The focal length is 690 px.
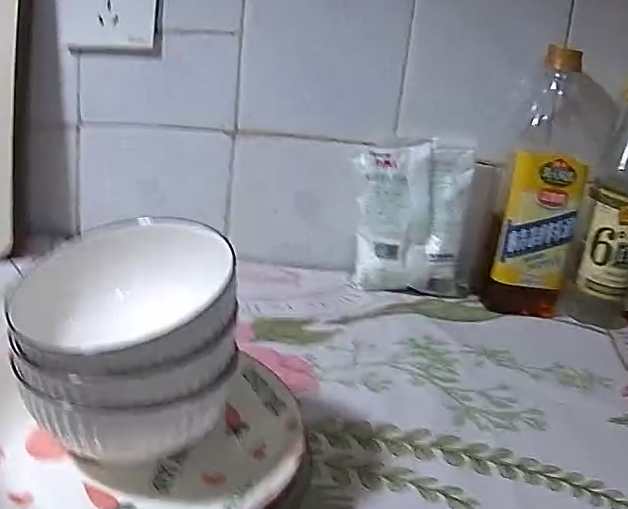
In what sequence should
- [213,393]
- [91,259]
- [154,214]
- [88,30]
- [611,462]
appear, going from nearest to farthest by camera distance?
[213,393], [91,259], [611,462], [88,30], [154,214]

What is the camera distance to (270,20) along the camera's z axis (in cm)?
61.7

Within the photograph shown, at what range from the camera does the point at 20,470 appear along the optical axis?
0.34 meters

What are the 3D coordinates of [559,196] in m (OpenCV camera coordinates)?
(0.226, -0.059, 0.620)

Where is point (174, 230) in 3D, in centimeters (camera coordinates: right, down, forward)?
(-7.4, -1.4, 37.2)

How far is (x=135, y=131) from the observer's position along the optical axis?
651mm

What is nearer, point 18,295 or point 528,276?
point 18,295

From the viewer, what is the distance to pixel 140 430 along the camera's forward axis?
0.31 metres

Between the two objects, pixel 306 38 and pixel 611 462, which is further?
pixel 306 38

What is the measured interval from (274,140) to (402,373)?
0.26 metres

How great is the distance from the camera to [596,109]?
2.107ft

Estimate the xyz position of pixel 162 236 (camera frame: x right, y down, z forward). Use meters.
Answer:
(-0.082, -0.011, 0.375)

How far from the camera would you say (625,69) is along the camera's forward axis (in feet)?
2.09

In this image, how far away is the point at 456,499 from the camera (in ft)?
1.31

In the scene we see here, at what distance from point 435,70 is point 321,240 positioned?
7.96 inches

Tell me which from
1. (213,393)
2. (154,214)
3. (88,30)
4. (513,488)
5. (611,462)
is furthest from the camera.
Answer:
(154,214)

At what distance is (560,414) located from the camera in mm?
506

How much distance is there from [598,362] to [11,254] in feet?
1.84

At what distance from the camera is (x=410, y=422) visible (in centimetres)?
47.1

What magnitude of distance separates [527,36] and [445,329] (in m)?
0.29

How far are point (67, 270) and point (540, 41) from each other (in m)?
0.49

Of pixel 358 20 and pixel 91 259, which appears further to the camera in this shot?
pixel 358 20

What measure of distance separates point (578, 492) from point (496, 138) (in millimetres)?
360
